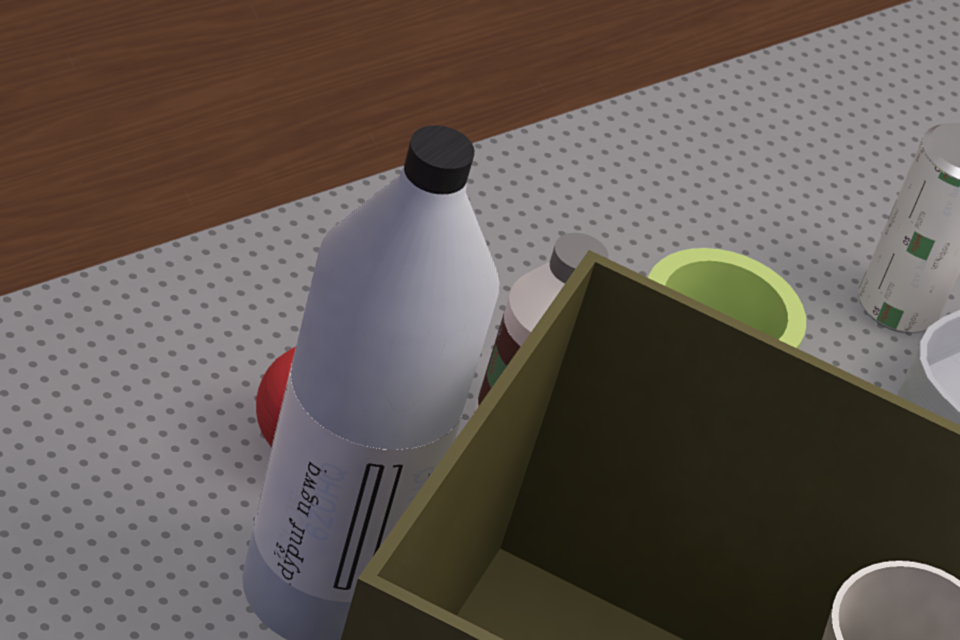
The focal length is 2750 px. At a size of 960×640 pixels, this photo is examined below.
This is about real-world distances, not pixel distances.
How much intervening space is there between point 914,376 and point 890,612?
32.1cm

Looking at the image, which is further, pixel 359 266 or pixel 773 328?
pixel 773 328

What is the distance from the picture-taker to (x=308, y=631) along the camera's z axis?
142.1cm

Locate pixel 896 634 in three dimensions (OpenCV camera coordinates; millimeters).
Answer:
(206, 155, 1356)

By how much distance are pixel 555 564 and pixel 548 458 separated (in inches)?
2.92

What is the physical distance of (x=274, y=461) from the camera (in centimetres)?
138.0

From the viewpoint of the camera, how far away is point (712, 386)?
1.37 metres

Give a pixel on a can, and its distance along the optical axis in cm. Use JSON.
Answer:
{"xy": [919, 240], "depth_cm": 165.9}

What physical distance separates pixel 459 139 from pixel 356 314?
9.5 cm

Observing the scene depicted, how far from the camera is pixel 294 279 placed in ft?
5.34

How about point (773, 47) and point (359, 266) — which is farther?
point (773, 47)

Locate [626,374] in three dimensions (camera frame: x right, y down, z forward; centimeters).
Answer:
(7.4, 2.8, 139.3)

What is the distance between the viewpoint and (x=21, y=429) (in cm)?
149.6

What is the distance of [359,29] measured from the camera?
3014 millimetres

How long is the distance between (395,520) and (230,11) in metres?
1.69

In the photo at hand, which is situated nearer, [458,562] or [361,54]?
[458,562]

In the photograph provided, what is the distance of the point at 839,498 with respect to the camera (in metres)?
1.38

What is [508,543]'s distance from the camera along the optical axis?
59.04 inches
